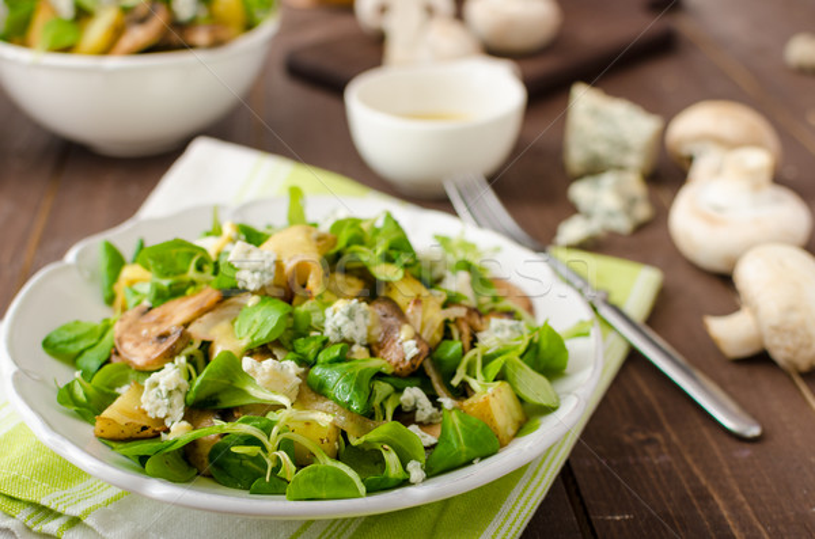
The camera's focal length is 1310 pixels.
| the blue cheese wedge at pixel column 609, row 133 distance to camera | 683 mm. |
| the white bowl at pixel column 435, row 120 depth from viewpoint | 690 mm. |
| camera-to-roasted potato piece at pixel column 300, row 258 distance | 466 mm. |
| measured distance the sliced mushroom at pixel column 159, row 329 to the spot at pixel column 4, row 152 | 287 mm. |
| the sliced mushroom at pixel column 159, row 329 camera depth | 461 mm. |
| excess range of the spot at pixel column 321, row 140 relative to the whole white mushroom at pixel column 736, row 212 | 137 mm. |
